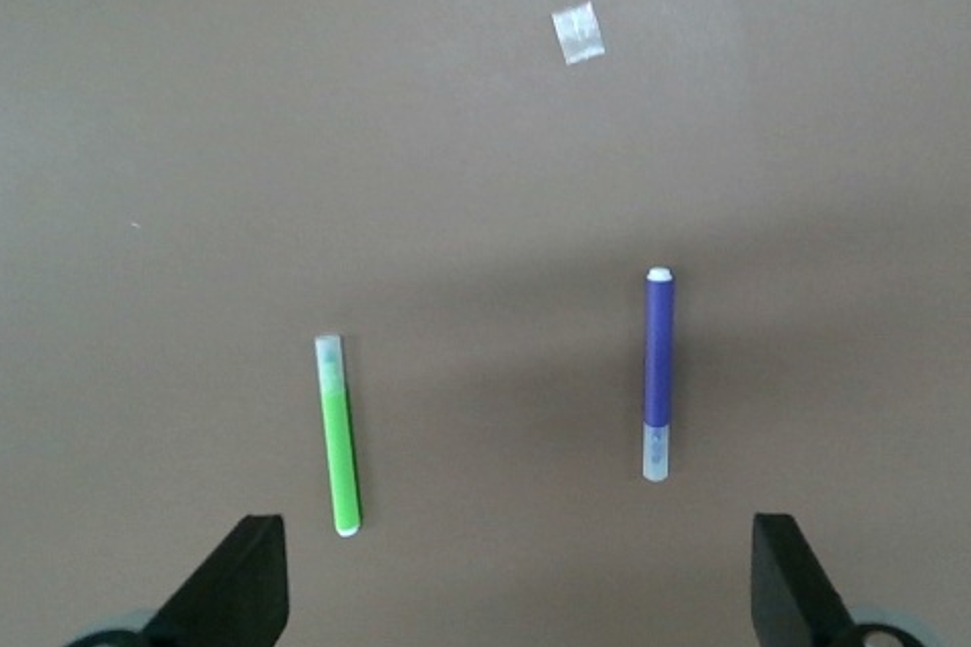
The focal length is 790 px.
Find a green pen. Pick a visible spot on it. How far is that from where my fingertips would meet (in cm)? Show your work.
Where the fingertips would meet: pixel (520, 532), depth: about 16.4 cm
Green pen: pixel (338, 438), depth: about 50.5 cm
Ahead = object depth - fingertip depth = 50.5 - 16.4 = 34.1 cm
Right of the fingertips: about -13.8 cm
Down from the fingertips: about 6.9 cm
Distance = sqrt(ahead^2 + right^2 + down^2) = sqrt(34.1^2 + (-13.8)^2 + 6.9^2) = 37.4 cm
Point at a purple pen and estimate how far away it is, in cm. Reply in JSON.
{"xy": [658, 373], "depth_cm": 48.0}
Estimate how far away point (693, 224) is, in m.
0.471
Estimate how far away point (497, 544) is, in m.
0.514
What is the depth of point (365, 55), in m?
0.471
